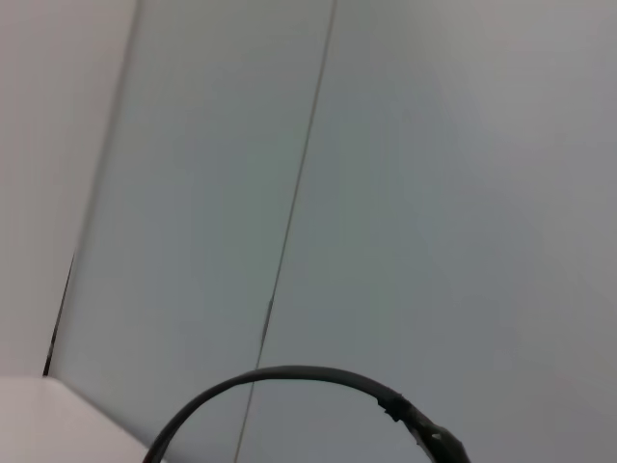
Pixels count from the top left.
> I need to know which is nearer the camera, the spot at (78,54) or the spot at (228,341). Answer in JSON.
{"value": "spot at (228,341)"}
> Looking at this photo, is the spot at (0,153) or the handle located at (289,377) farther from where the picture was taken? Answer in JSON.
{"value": "spot at (0,153)"}
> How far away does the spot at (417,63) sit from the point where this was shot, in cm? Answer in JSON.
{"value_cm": 49.8}
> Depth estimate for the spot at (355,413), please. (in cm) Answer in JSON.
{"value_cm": 49.3}
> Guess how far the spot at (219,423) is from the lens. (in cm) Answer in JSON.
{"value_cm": 60.5}
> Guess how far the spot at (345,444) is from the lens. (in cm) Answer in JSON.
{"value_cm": 49.5}
